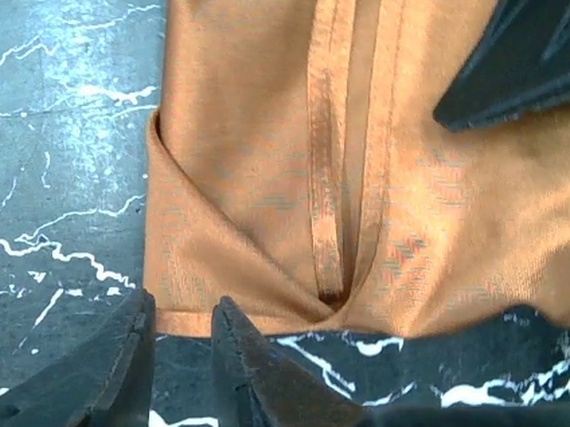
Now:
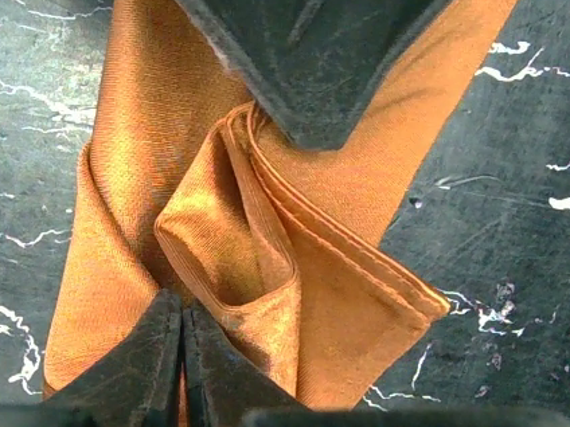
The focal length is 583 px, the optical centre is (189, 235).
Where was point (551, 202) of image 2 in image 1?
hidden
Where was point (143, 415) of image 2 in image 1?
on the gripper
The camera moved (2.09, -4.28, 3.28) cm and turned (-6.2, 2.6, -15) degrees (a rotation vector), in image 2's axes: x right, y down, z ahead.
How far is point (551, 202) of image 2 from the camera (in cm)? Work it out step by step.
Match in image 1: hidden, so can't triangulate
Estimated depth ≈ 18.5 cm
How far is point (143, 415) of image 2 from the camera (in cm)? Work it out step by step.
Match in image 1: it moves with the camera, so can't triangulate
Estimated depth ≈ 7.3 cm
